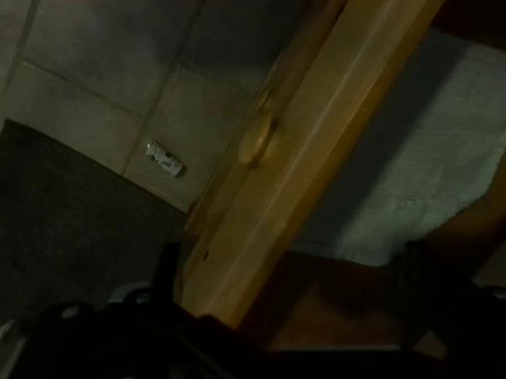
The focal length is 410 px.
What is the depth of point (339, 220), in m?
0.419
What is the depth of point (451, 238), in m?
0.443
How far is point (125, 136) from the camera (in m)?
1.011
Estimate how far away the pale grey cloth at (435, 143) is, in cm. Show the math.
Physical span ≈ 23.6 cm
Edges: (360, 262), (495, 49)
Span in pixels = sqrt((495 - 360)^2 + (262 - 49)^2) = 252 px
Depth = focal length * physical span / span in pixels = 410 * 23.6 / 252 = 38.4 cm
